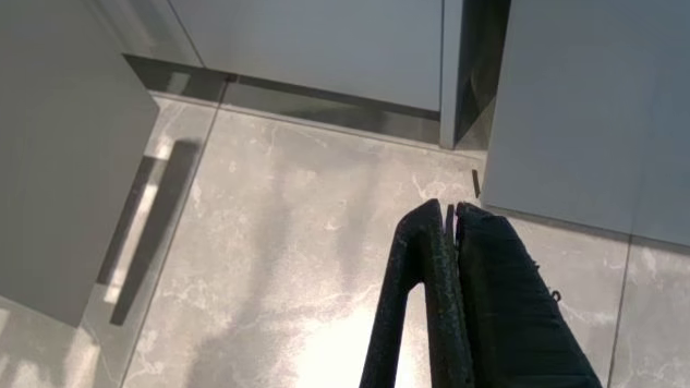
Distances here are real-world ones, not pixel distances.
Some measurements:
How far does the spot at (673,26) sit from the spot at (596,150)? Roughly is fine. 0.20 m
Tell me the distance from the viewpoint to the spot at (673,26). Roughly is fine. 0.47 m
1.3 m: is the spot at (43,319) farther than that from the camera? no
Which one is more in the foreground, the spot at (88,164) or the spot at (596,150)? the spot at (596,150)
